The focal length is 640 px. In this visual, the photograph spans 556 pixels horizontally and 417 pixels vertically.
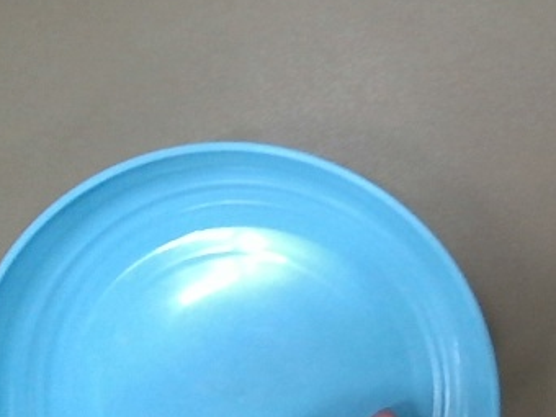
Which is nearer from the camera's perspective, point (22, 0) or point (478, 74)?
point (478, 74)

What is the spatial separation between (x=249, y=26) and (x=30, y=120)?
9.4 centimetres

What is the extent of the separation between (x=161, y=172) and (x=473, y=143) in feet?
0.395

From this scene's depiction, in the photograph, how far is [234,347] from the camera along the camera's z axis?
0.249 m

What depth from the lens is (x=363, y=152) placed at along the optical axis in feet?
0.826

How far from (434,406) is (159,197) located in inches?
5.19

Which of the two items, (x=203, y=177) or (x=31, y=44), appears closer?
(x=203, y=177)

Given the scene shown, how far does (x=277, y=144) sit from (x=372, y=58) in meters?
0.050

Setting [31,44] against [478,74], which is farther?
[31,44]

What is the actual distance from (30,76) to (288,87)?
102 millimetres

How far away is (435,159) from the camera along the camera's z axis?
24.8 cm

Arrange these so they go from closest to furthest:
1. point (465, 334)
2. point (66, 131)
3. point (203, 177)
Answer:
point (465, 334)
point (203, 177)
point (66, 131)

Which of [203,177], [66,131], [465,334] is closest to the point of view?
[465,334]

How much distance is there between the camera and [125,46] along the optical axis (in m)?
0.264

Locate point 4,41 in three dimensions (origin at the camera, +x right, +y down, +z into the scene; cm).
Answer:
(-10.6, -6.4, 27.0)

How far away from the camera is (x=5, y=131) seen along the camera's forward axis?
26.9 centimetres

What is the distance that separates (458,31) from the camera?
0.249 metres

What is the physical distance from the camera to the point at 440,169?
248 mm

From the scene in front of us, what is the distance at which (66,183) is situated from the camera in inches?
10.44

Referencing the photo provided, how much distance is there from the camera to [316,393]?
244 mm

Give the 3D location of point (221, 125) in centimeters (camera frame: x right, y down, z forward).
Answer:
(-2.1, -3.2, 25.9)

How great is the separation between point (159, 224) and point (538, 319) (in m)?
0.154

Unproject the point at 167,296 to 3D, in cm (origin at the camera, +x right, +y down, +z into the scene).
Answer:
(-4.3, 3.5, 25.3)
